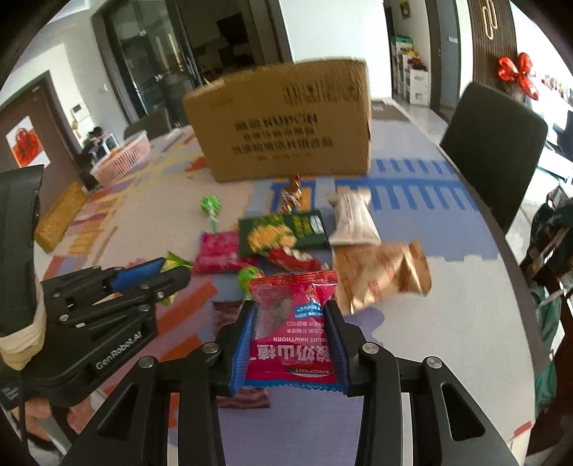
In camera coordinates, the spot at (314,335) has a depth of 3.7 inches.
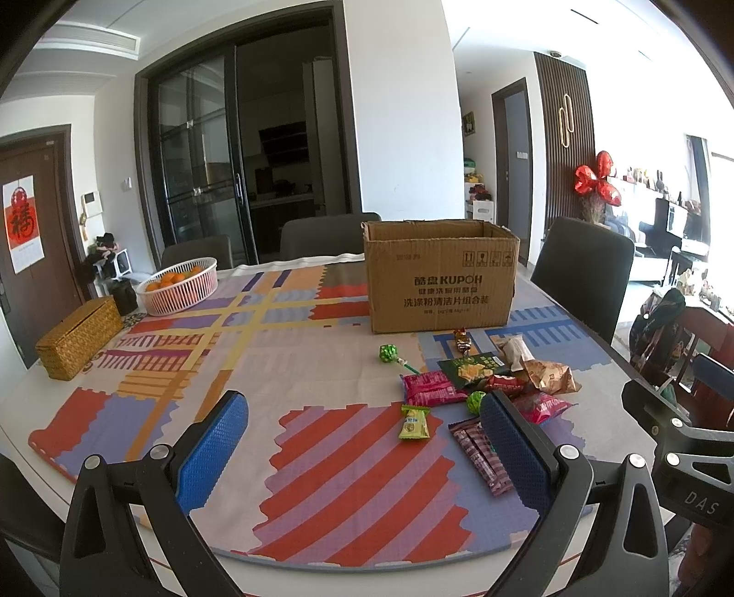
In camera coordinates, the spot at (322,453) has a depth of 10.2 inches.
